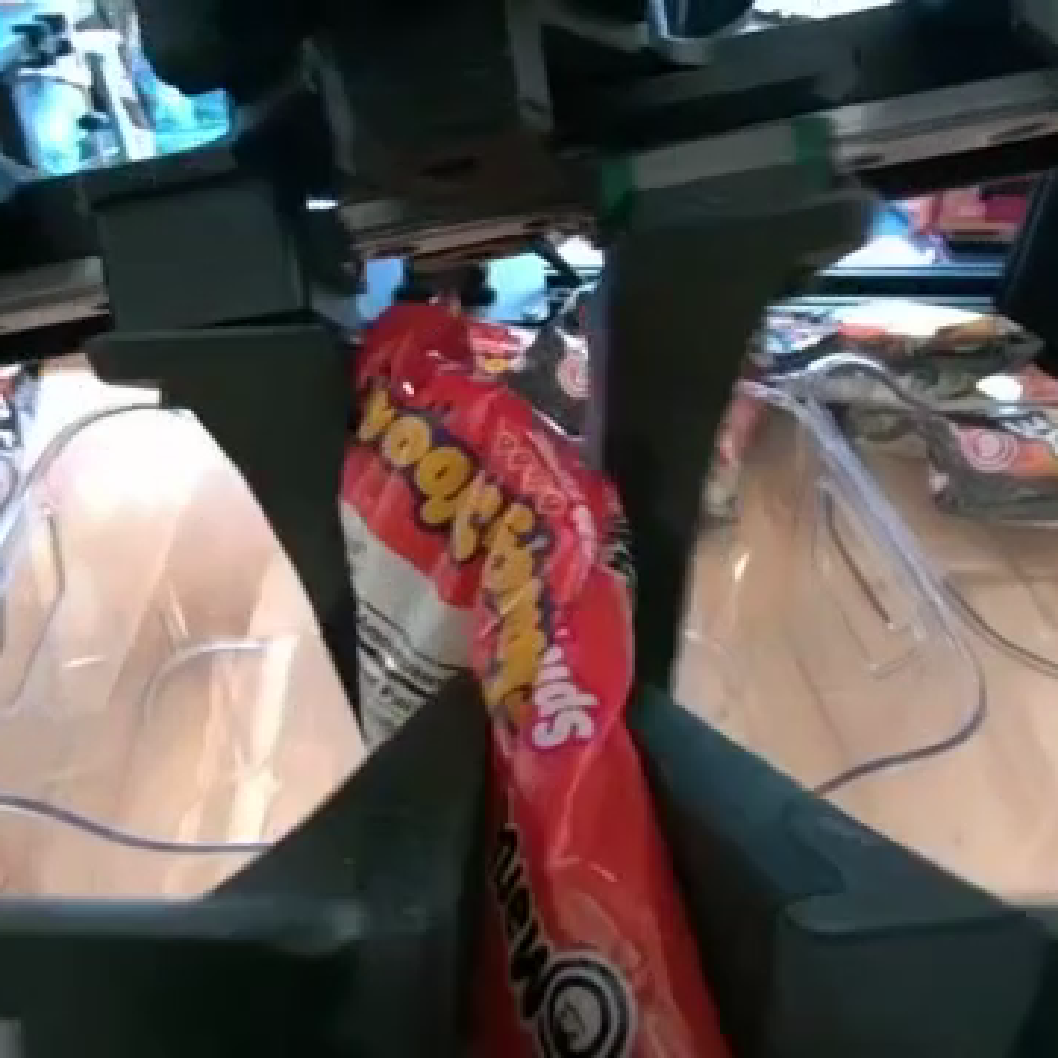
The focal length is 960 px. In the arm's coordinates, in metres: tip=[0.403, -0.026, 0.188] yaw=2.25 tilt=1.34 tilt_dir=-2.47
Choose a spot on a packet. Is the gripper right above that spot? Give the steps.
Packet: pixel (483, 574)
Spot straight below the gripper: (534, 704)
Gap right in the image ≈ -0.006 m
Gap up in the image ≈ 0.006 m
Image right, in the arm's axes = (cos(yaw), sin(yaw)) = (cos(2.25), sin(2.25)) = (-0.628, 0.778)
Image up, in the arm's axes = (-sin(yaw), cos(yaw)) = (-0.778, -0.628)
Move = gap right * image right + gap up * image up = -0.006 * (-0.628, 0.778) + 0.006 * (-0.778, -0.628) = (-0.001, -0.008) m
Target = tip + move = (0.403, -0.026) + (-0.001, -0.008) = (0.402, -0.034) m
Distance to move = sqrt((-0.001)^2 + (-0.008)^2) = 0.008 m
Lined up (within 0.02 m)? 0.008 < 0.02, so yes
